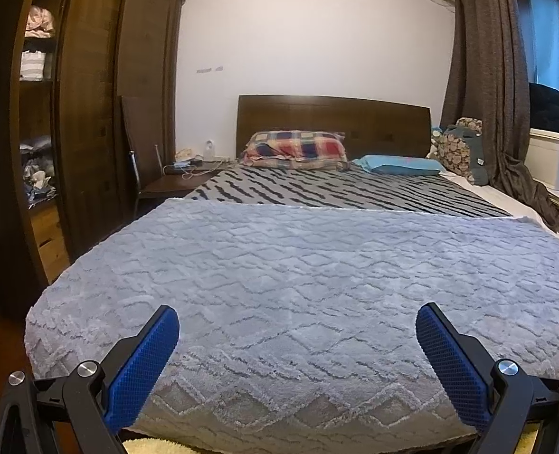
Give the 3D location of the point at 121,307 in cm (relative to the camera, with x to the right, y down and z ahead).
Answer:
(-27.6, 13.9, 44.2)

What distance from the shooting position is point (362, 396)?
323 millimetres

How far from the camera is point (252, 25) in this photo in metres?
1.894

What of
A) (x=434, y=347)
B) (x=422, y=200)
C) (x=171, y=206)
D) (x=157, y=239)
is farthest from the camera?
(x=422, y=200)

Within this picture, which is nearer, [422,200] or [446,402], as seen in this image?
[446,402]

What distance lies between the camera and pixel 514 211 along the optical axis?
3.467ft

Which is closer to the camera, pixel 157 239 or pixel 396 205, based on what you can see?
pixel 157 239

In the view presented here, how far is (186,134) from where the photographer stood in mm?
2240

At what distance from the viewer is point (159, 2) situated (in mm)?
1561

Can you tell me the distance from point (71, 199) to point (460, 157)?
2.351 metres

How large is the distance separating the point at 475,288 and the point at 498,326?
125mm

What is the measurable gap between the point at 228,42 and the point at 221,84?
35.3cm

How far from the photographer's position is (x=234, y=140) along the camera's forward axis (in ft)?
7.285

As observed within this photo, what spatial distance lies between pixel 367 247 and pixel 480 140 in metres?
1.531

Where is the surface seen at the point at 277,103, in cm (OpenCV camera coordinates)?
(-2.7, -91.9, 204.5)

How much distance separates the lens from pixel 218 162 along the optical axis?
218.4 centimetres

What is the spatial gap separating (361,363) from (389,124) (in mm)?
2047

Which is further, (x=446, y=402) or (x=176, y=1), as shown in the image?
(x=176, y=1)

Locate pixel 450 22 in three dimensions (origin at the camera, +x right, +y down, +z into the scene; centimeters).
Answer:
(138.4, -171.4, 167.7)

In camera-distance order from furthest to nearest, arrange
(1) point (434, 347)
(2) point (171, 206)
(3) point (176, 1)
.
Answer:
(3) point (176, 1), (2) point (171, 206), (1) point (434, 347)

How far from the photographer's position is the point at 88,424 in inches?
1.86

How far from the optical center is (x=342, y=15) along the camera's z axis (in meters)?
1.808

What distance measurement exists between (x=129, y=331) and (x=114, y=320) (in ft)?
0.152
